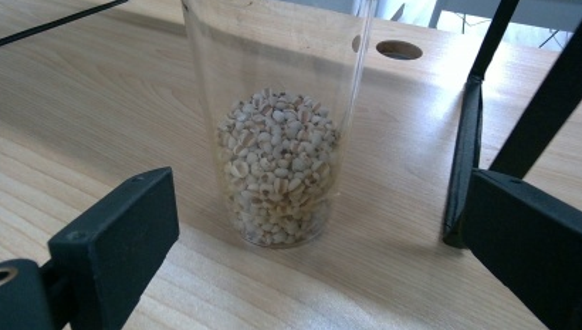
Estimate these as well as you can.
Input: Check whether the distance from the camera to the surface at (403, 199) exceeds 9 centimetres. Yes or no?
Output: Yes
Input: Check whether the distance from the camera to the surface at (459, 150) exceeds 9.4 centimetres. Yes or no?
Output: Yes
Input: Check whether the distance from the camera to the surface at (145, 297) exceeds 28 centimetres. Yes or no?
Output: No
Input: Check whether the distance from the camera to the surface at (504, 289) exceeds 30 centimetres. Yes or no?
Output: No
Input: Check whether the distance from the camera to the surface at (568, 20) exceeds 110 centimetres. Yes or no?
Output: Yes
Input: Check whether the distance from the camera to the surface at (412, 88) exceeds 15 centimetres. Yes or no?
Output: Yes
